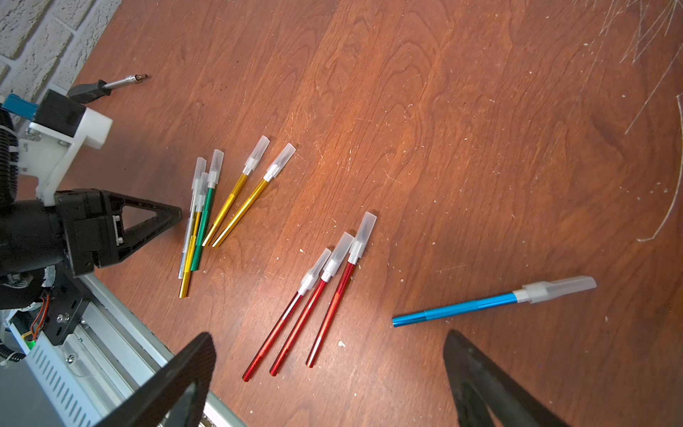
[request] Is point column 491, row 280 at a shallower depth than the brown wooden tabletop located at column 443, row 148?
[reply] yes
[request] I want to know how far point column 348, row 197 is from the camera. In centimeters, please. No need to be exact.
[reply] It's about 24 centimeters away.
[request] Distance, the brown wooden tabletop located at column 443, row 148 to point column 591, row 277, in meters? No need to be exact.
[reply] roughly 0.14 meters
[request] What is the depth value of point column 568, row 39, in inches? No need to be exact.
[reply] Approximately 9 inches.
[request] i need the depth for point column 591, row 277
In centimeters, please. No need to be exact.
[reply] Around 17 centimeters.
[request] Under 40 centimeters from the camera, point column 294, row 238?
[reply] yes
